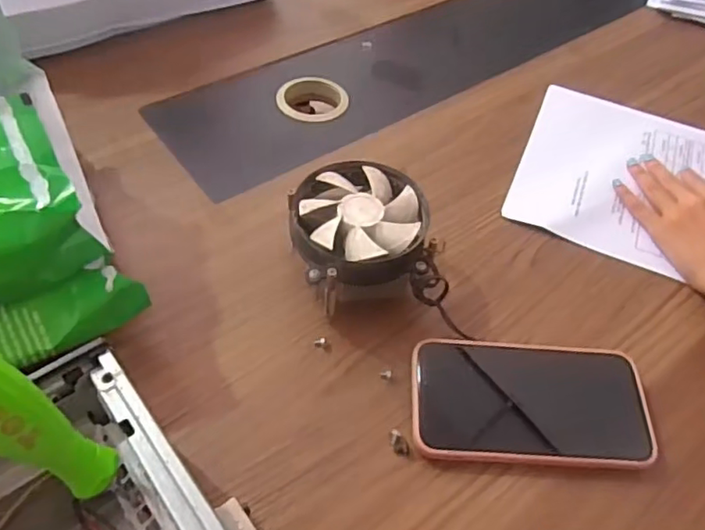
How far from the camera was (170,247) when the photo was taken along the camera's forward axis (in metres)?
0.463

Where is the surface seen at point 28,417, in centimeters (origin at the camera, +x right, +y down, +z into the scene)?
(-12.8, 6.0, 24.0)

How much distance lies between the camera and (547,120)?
23.17 inches

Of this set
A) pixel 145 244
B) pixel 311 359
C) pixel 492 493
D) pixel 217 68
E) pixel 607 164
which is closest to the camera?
pixel 492 493

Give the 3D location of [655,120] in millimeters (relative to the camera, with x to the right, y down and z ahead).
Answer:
(316, -151, 604)

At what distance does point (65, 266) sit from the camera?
1.157 ft

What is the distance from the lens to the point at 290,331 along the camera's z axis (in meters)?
0.422

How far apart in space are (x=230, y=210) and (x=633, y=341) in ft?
1.076

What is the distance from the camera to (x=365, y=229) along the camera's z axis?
400 millimetres

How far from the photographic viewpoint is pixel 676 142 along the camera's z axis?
58.2cm

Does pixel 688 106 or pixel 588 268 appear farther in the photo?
pixel 688 106

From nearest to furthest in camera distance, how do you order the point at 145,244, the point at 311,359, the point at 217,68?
the point at 311,359
the point at 145,244
the point at 217,68

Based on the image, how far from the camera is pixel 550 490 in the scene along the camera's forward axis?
36.5cm

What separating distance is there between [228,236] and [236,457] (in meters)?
0.179

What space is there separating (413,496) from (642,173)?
0.369m

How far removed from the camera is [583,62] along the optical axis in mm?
672

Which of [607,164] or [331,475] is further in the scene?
[607,164]

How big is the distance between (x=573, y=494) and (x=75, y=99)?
523mm

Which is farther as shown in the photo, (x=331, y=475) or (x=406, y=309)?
(x=406, y=309)

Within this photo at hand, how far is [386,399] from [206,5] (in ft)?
1.637

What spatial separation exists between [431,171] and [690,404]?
27.6cm

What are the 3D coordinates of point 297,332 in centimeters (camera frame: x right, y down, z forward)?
(-3.9, 4.7, 42.2)

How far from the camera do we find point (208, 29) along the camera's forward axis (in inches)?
26.26
